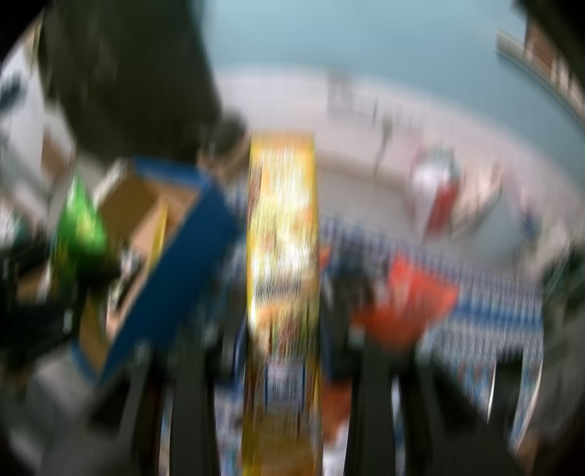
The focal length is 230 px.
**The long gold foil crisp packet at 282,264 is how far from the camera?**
10.2 centimetres.

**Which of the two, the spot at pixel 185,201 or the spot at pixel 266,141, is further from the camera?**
The spot at pixel 185,201.

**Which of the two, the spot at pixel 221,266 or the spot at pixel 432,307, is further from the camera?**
The spot at pixel 221,266.

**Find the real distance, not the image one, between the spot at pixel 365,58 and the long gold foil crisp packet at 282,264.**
72.3 centimetres.

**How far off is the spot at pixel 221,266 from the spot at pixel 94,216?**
22.1 centimetres.

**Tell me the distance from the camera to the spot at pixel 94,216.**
11.0 centimetres.

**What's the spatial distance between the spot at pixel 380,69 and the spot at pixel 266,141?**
66.7 centimetres.

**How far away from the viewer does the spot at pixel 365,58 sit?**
49.2 centimetres.

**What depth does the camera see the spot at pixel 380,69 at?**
50.3 centimetres.

